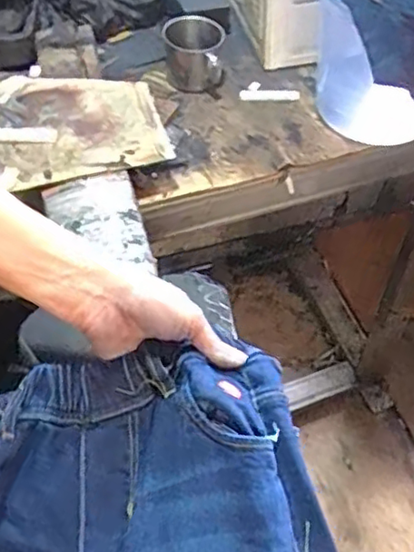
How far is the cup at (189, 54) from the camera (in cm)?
84.3
